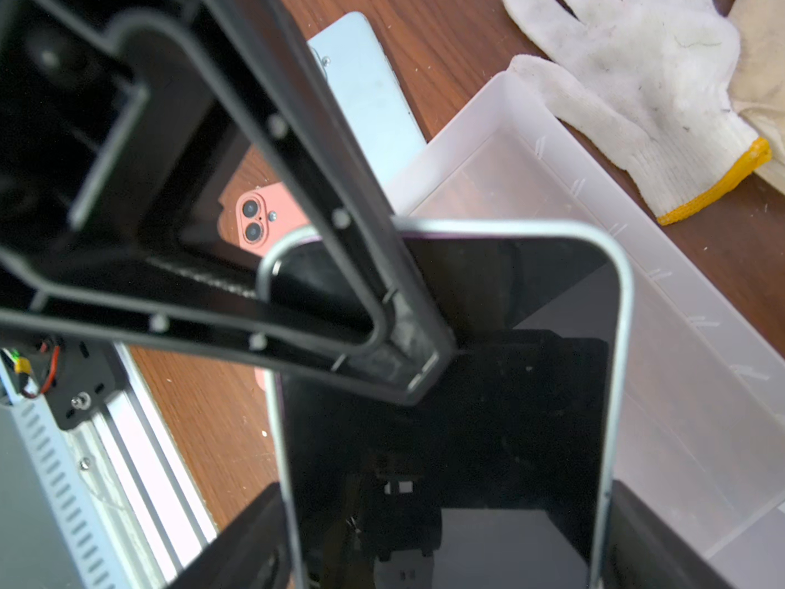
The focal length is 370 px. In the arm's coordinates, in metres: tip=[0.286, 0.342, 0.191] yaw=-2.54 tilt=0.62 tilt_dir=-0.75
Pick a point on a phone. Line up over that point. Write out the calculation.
Phone: at (447, 508)
Spot straight below the gripper: (424, 504)
Offset right in the image ≈ 0.007 m
Offset up in the image ≈ 0.003 m
Image right, in the arm's axes = (cos(yaw), sin(yaw)) = (cos(-2.54), sin(-2.54)) = (-0.824, -0.566)
Image up, in the arm's axes = (-sin(yaw), cos(yaw)) = (0.566, -0.824)
Move = offset right · image right + offset up · image up = 0.007 · (-0.824, -0.566) + 0.003 · (0.566, -0.824) = (-0.004, -0.006) m
Target = tip + move = (0.286, 0.342) + (-0.004, -0.006) = (0.282, 0.336) m
Length of the move = √((-0.004)² + (-0.006)²) = 0.007 m
Lined up before moving (within 0.02 m)? 0.007 < 0.02, so yes
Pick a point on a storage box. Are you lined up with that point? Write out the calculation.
Storage box: at (740, 457)
Spot straight below the gripper: (424, 504)
Offset right in the image ≈ 0.170 m
Offset up in the image ≈ -0.023 m (measured parallel to the ground, though from here the point appears above the landing spot)
Image right, in the arm's axes = (cos(yaw), sin(yaw)) = (cos(-2.54), sin(-2.54)) = (-0.824, -0.566)
Image up, in the arm's axes = (-sin(yaw), cos(yaw)) = (0.566, -0.824)
Move = offset right · image right + offset up · image up = 0.170 · (-0.824, -0.566) + (-0.023) · (0.566, -0.824) = (-0.153, -0.077) m
Target = tip + move = (0.286, 0.342) + (-0.153, -0.077) = (0.133, 0.265) m
Length of the move = √((-0.153)² + (-0.077)²) = 0.171 m
Lined up (within 0.02 m)? 0.171 ≥ 0.02, so no
